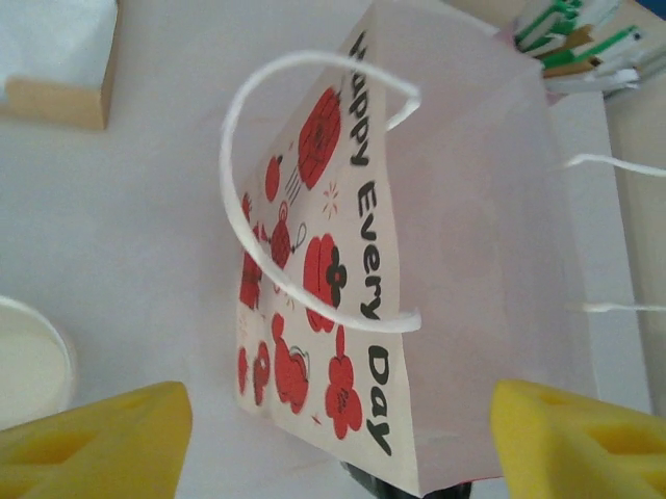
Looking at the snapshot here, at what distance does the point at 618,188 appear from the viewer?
0.768m

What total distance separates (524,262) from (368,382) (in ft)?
0.428

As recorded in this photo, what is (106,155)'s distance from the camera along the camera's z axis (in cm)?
36.7

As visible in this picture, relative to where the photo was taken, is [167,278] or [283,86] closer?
[167,278]

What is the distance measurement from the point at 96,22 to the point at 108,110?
7.6 cm

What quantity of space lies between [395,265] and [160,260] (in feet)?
0.933

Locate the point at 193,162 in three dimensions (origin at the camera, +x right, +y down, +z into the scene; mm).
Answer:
(-138, -85, 401)

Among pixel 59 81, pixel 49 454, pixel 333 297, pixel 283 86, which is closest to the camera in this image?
pixel 49 454

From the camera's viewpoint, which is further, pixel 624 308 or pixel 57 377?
pixel 624 308

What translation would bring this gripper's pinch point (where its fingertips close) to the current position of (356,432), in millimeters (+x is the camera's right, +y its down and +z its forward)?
(8, 45, 82)

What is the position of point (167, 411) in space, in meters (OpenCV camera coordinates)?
(-0.034, 0.033, 0.083)

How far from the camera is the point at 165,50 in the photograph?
0.413 metres

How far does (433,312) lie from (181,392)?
0.234m

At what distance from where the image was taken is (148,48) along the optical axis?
0.406 meters

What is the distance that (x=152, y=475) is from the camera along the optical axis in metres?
0.077

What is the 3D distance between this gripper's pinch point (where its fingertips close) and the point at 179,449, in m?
0.037

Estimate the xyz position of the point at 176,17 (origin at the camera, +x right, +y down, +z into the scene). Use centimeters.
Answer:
(-16.5, -24.4, 42.6)

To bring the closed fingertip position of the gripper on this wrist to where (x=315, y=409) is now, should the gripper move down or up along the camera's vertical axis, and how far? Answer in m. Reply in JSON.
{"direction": "down", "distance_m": 0.049}

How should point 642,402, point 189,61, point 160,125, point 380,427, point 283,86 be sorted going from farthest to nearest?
point 642,402
point 283,86
point 189,61
point 160,125
point 380,427

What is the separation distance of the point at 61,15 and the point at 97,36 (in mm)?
32

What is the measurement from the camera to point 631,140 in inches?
29.92

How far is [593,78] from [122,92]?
17.15 inches

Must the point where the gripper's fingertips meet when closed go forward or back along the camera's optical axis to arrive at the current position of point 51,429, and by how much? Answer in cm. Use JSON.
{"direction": "back", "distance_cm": 2.3}

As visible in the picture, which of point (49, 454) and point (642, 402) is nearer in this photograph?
point (49, 454)

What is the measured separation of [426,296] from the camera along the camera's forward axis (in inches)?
11.98

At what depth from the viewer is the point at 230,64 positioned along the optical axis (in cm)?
44.2

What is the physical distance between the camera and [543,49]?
38.6 cm
